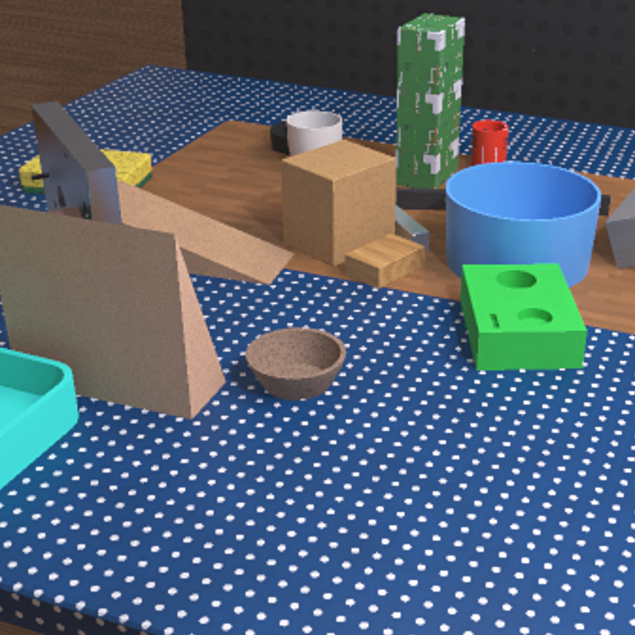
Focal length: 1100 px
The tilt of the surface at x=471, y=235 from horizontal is 87 degrees.
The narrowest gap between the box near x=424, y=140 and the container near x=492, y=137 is 0.6 inches.
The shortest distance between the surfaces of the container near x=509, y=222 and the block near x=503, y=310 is 0.3 inches.
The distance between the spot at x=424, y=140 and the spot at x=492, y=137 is 3.3 inches.
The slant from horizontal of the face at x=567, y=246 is 87 degrees.
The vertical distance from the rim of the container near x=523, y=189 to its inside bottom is 2.4 inches.
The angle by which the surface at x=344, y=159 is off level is 0 degrees.
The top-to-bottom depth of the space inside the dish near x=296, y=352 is 0.9 inches.
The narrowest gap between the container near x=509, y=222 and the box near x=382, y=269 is 0.8 inches.
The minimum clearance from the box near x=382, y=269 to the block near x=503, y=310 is 2.4 inches.
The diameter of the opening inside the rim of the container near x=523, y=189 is 4.9 inches.
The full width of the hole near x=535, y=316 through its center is 1.0 inches.
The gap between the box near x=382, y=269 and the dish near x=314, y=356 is 4.7 inches.
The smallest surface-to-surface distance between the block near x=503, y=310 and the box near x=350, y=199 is 4.5 inches.
